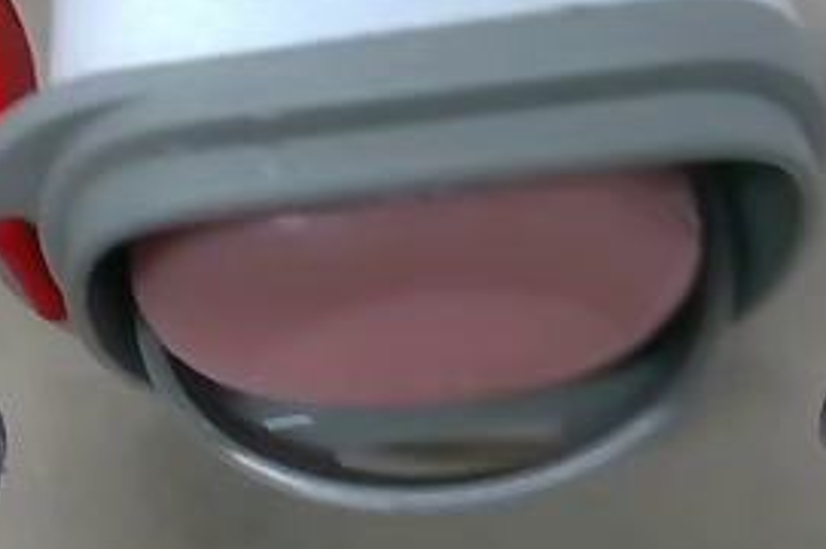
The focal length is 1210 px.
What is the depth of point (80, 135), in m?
0.096
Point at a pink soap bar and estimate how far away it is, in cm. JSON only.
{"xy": [489, 291], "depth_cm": 9.7}
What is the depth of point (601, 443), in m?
0.106
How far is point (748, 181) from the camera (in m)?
0.101
